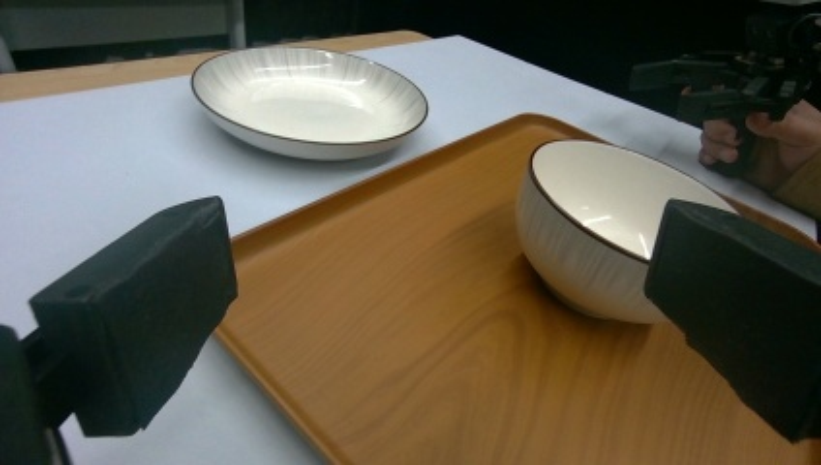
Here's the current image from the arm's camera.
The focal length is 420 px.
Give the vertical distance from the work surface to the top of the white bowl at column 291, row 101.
around 3.0 centimetres
